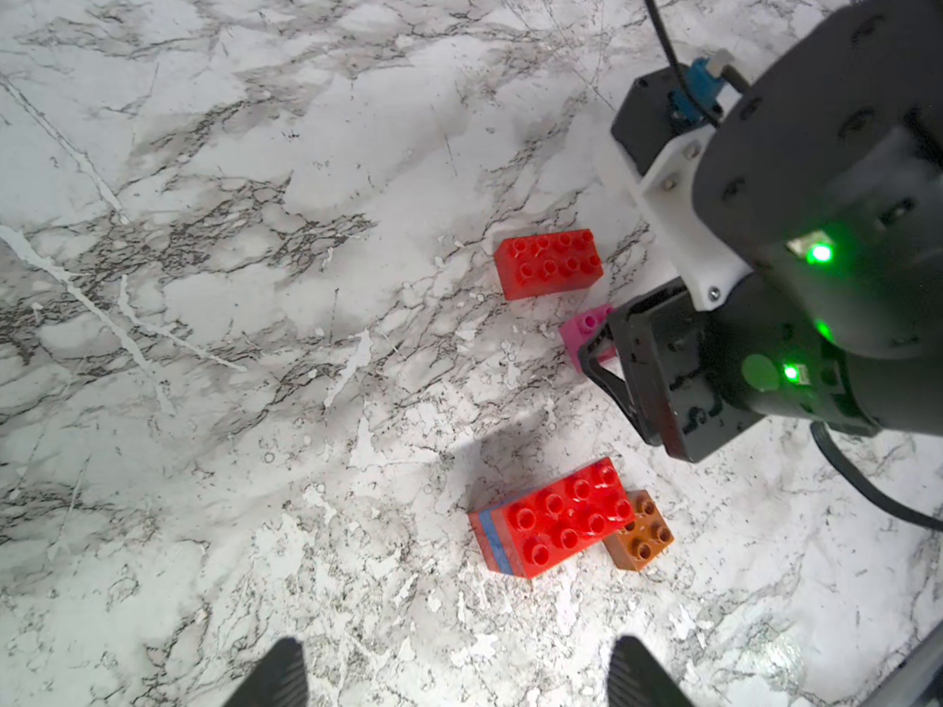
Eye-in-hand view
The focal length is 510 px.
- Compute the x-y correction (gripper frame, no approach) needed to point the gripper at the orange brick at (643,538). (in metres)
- Right: 0.11 meters, down: 0.12 meters
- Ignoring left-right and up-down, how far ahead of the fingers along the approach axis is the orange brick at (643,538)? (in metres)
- 0.15 meters
